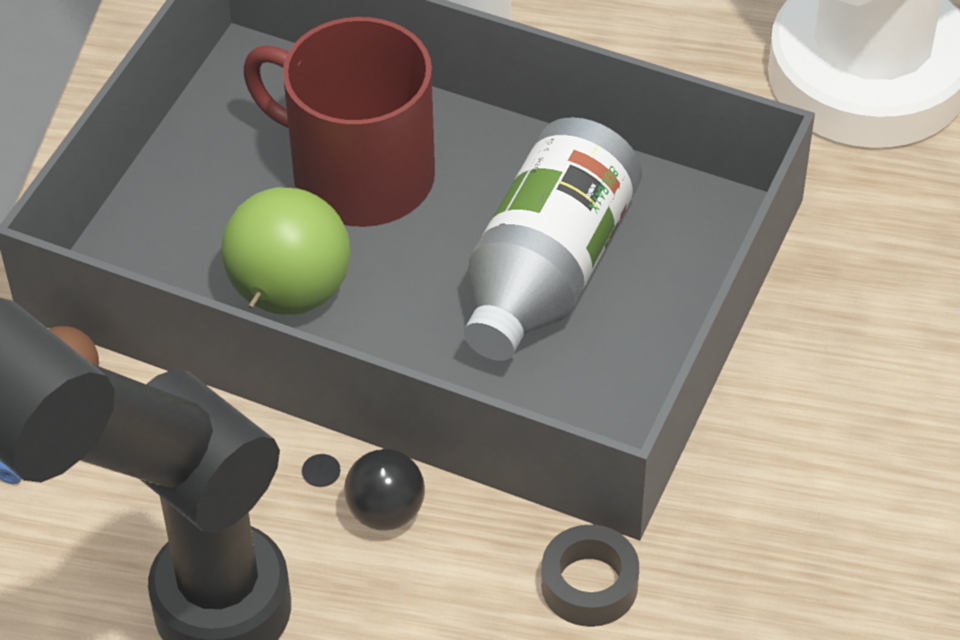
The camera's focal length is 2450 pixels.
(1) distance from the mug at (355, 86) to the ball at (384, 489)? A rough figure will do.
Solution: ~0.3 m
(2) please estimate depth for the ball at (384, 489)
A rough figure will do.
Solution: ~1.3 m
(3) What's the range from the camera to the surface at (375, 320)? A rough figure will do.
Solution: ~1.4 m
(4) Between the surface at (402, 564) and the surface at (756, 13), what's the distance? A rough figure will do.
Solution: ~0.5 m
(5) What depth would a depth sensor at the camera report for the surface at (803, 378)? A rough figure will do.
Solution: ~1.4 m
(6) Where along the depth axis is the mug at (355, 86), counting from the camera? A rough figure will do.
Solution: ~1.4 m
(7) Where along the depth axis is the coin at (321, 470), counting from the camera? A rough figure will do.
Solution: ~1.3 m
